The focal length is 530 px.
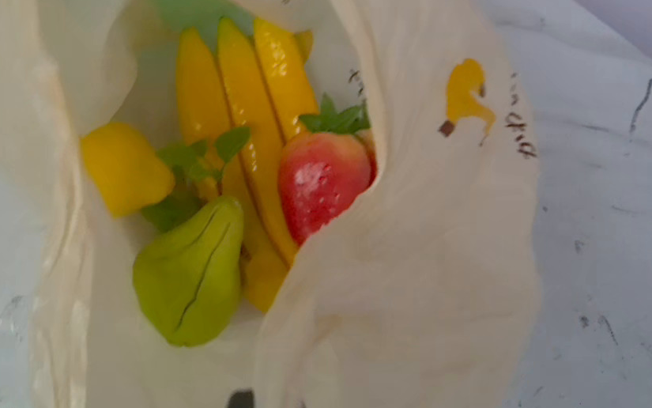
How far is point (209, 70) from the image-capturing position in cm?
35.9

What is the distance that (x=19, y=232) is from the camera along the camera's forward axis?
0.34 m

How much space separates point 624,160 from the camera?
0.52 m

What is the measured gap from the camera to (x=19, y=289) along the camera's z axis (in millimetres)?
336

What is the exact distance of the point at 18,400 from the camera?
0.33 metres

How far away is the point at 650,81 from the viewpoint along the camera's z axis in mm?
556

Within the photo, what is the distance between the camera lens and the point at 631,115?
53.7cm
